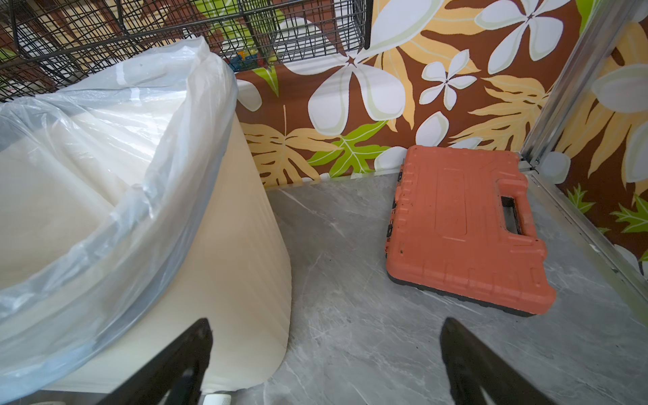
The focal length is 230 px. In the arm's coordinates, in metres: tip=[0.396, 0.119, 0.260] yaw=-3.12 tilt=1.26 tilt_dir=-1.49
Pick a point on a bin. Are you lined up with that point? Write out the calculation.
Bin: pixel (227, 245)
Where the gripper would land if lowered vertically: below the image
Gap right in the image ≈ -0.077 m
Gap up in the image ≈ 0.065 m
Image right, in the arm's axes = (cos(yaw), sin(yaw)) = (cos(-3.12), sin(-3.12)) = (-1.000, -0.022)
Image up, in the arm's axes = (-sin(yaw), cos(yaw)) = (0.022, -1.000)
Move = gap right · image right + gap up · image up = -0.077 · (-1.000, -0.022) + 0.065 · (0.022, -1.000) = (0.078, -0.063) m
New position = tip + move = (0.396, 0.119) + (0.078, -0.063) = (0.474, 0.056) m
Length of the move = √(0.078² + (-0.063)²) = 0.100 m
Lined up (within 0.02 m)? 0.100 ≥ 0.02, so no
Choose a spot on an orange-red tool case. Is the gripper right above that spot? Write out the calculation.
Orange-red tool case: pixel (462, 227)
Where the gripper would land if lowered vertically: below the image
Gap right in the image ≈ 0.169 m
Gap up in the image ≈ 0.180 m
Image right, in the arm's axes = (cos(yaw), sin(yaw)) = (cos(-3.12), sin(-3.12)) = (-1.000, -0.022)
Image up, in the arm's axes = (-sin(yaw), cos(yaw)) = (0.022, -1.000)
Move = gap right · image right + gap up · image up = 0.169 · (-1.000, -0.022) + 0.180 · (0.022, -1.000) = (-0.165, -0.184) m
New position = tip + move = (0.396, 0.119) + (-0.165, -0.184) = (0.231, -0.065) m
Length of the move = √((-0.165)² + (-0.184)²) = 0.247 m
Lined up (within 0.02 m)? 0.247 ≥ 0.02, so no
